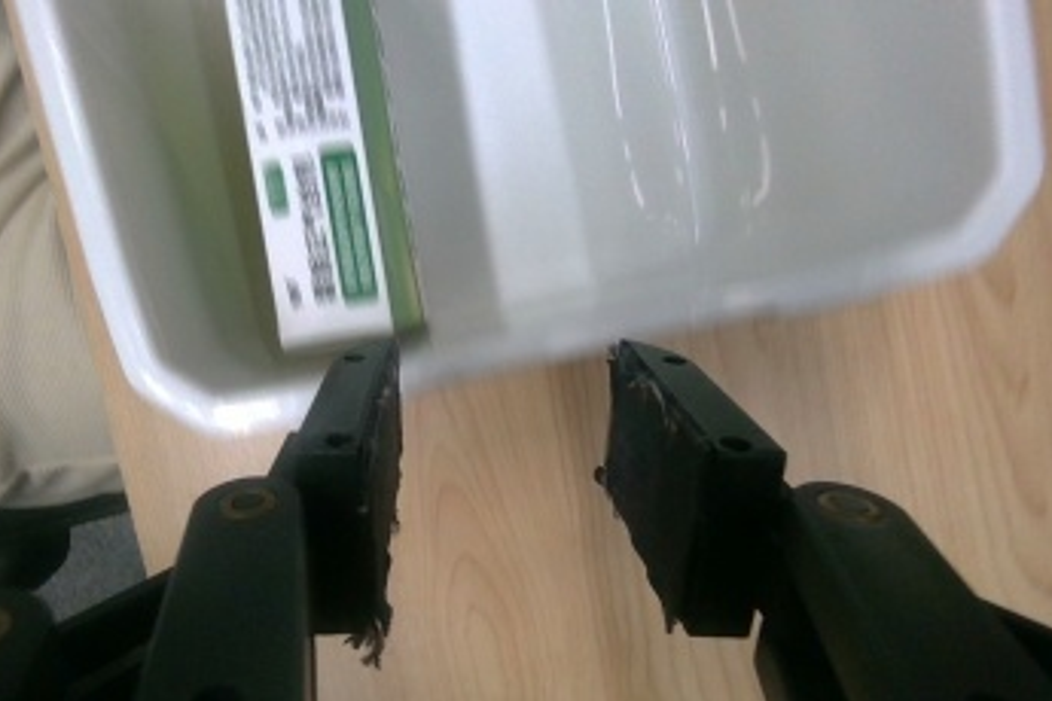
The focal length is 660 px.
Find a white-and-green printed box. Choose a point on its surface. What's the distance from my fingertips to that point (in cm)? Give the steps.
Where the fingertips would meet: pixel (492, 416), depth ≈ 11.2 cm
White-and-green printed box: pixel (306, 44), depth ≈ 18.5 cm
Ahead = object depth - fingertip depth = 18.5 - 11.2 = 7.3 cm
Right of the fingertips ≈ -4.6 cm
Down from the fingertips ≈ -9.9 cm
Total distance = √(ahead² + right² + down²) = √(7.3² + (-4.6)² + (-9.9)²) = 13.1 cm
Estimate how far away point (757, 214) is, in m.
0.24
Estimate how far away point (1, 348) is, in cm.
29.6
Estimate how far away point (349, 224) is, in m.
0.19
